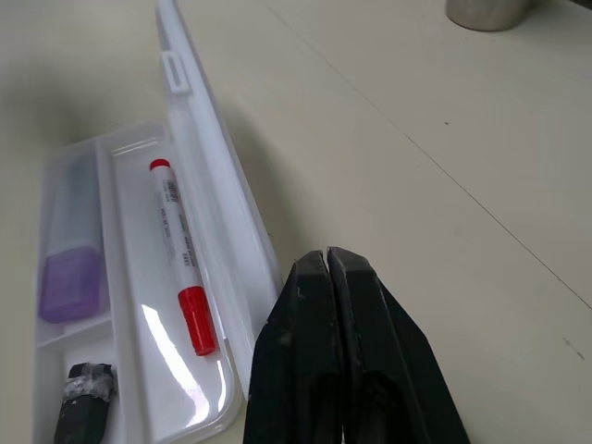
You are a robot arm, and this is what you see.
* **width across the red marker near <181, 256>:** 1.3 cm
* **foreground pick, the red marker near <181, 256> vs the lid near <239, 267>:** The lid
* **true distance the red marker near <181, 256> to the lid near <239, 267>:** 10.0 cm
